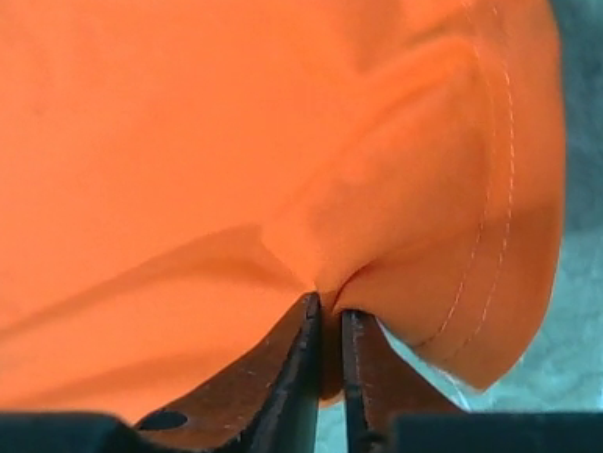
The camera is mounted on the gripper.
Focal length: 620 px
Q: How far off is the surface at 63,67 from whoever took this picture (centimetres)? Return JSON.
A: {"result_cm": 20.8}
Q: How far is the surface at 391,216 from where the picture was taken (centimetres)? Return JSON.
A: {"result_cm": 17.7}
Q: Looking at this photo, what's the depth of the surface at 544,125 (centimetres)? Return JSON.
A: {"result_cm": 15.4}
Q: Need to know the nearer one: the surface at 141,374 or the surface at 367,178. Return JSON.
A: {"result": "surface at 367,178"}
